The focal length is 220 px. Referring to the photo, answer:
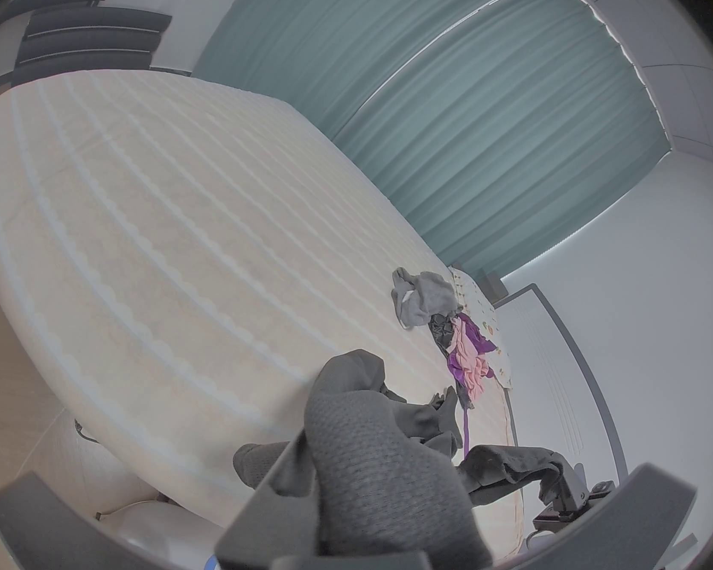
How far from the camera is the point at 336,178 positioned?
82.0 cm

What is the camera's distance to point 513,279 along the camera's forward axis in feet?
5.15

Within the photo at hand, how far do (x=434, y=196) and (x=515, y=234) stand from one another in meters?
0.71

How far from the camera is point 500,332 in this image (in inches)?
48.95

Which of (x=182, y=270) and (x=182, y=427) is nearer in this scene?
(x=182, y=427)

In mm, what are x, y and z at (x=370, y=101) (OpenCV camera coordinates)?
(113, -1258, 1267)

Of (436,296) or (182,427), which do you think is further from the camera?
(436,296)

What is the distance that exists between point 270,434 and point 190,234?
0.28 meters

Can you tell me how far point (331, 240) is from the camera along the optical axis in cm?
52.0

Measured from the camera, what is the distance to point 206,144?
0.38 meters

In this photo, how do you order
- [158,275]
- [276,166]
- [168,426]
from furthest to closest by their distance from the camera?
[276,166]
[158,275]
[168,426]

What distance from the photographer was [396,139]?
4.512 ft

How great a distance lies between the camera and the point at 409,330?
0.56 meters

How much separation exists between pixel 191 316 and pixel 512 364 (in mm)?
1398

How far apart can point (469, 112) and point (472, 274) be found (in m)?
1.22

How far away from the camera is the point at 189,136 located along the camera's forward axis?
346 mm

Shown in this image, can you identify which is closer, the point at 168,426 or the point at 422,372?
the point at 168,426

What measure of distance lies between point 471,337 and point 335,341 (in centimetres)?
50.5

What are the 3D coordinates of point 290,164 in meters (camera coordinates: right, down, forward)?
(-0.191, -0.364, 0.602)

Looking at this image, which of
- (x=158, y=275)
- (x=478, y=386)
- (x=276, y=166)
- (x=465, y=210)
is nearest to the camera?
(x=158, y=275)

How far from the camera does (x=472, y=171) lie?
1.36 meters

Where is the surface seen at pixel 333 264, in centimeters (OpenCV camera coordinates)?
(-4.9, -4.3, 46.9)

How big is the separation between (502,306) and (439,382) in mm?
1200
